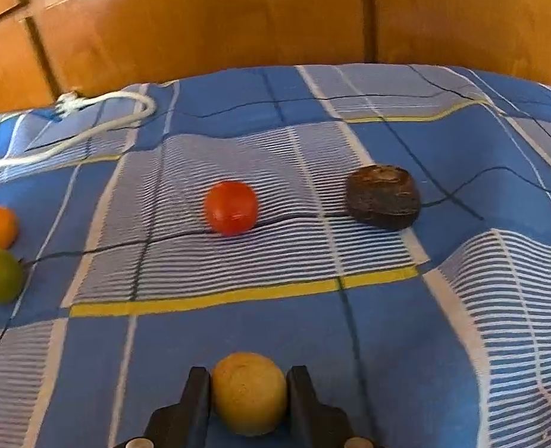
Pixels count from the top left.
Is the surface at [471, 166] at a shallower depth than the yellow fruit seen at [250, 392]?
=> nope
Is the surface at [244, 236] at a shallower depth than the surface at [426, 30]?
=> yep
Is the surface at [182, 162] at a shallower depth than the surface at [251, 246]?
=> nope
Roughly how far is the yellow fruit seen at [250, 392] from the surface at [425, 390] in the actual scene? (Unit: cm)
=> approx. 5.8 cm
